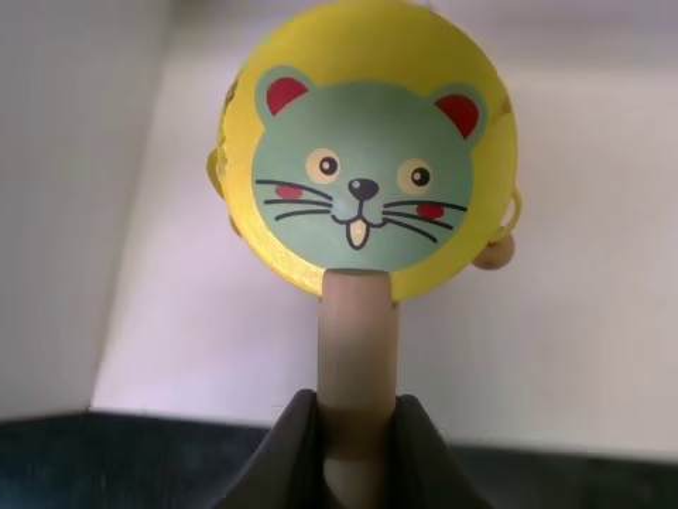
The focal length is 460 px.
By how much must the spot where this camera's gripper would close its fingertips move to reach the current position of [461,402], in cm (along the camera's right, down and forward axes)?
(3.8, 2.0, 6.0)

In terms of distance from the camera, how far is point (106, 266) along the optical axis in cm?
17.2

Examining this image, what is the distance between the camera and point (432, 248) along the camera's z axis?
0.07 meters

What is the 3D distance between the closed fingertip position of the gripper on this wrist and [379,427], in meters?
0.02

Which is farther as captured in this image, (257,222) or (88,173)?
(88,173)

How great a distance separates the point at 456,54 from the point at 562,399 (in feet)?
0.44

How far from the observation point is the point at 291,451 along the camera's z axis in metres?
0.07

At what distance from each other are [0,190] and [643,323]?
0.21m

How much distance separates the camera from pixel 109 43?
169 millimetres

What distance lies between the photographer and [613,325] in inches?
6.36

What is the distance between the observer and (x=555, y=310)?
165 millimetres

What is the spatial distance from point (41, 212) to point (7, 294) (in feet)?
0.09

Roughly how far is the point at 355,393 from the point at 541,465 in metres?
0.11

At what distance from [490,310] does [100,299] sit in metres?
0.14

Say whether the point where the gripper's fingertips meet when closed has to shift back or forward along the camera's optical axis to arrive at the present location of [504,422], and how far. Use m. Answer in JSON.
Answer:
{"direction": "forward", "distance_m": 0.057}

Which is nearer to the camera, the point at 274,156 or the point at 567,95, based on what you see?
the point at 274,156

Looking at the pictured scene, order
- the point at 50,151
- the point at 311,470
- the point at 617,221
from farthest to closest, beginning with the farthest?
the point at 617,221
the point at 50,151
the point at 311,470

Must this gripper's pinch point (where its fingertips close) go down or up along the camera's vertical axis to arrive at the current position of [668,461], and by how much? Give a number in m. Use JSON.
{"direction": "down", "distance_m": 0.038}

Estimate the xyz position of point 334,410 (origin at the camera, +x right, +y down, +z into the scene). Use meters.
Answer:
(-0.001, 0.027, 0.080)

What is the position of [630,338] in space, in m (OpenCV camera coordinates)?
(0.104, 0.030, 0.160)

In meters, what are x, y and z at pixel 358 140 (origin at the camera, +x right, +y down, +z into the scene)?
(0.003, -0.018, 0.072)

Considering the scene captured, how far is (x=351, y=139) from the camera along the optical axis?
0.239ft

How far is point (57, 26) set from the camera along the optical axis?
14.4 cm

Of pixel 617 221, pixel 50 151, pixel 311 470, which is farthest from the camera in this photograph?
pixel 617 221

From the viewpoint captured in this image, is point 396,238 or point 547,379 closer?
point 396,238

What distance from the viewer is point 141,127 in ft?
0.63

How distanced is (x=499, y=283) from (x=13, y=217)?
15.5 centimetres
